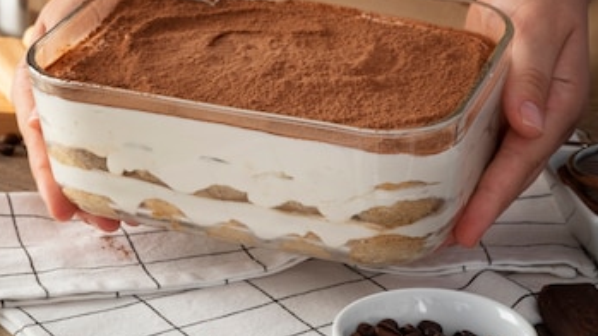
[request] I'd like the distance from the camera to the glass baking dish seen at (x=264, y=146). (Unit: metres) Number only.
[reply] 1.064
